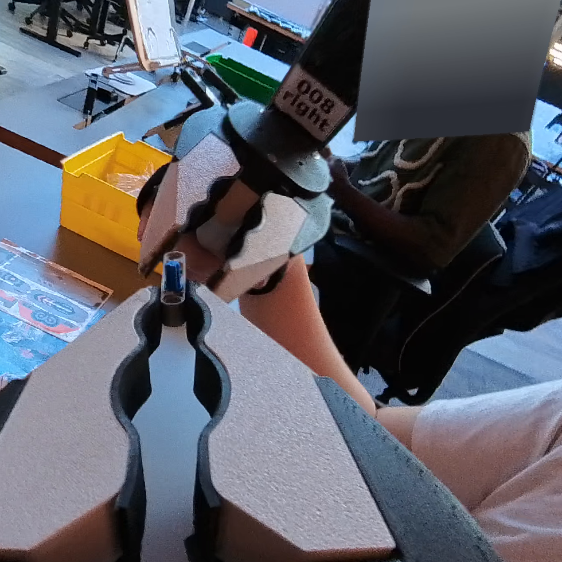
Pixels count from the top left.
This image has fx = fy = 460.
Q1. Going by depth from the camera, is the point at (537,224) the nearer one relative to the point at (260,120)? Return a boolean.
A1. false

Q2. Depth of the point at (449,485) from the viewer? Reply in plain English.
A2. Its depth is about 37.7 cm.

Q3. Please report how much more distance separates the camera from the point at (215,11) than from the point at (154,301). Reply in plain English.
A3. About 493.5 cm further away.

Q4. So how far away from us is the point at (109,430) in this picture? Reply in plain English.
A4. Maybe 7.5 cm.

Q5. Not the pixel distance, the real one: how far is the point at (537,224) from the point at (109,430)? Reply in plain English.
A5. Best guess: 147.9 cm.

Q6. Estimate the true distance between the point at (260,120) and the point at (154,301). Reply in plain English.
A6. Close to 19.4 cm.

